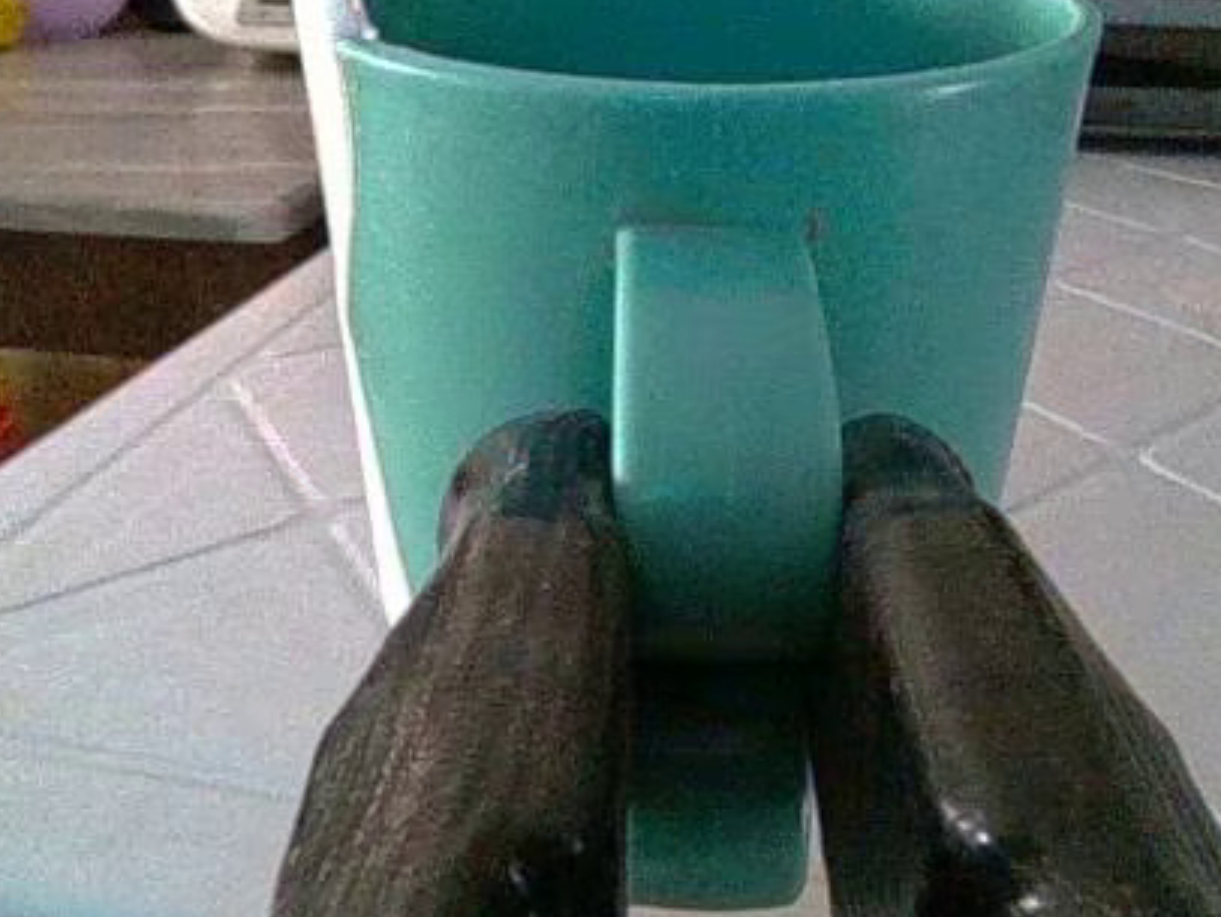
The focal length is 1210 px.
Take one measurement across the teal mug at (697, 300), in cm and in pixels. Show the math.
Physical span ≈ 7.3 cm
Endpoints: (335, 257), (1030, 341)
Span in the image = √((1030 - 335)² + (341 - 257)²) = 700 px
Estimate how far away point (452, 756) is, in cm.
6.2
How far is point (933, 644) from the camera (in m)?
0.07
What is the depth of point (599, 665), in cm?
6.7
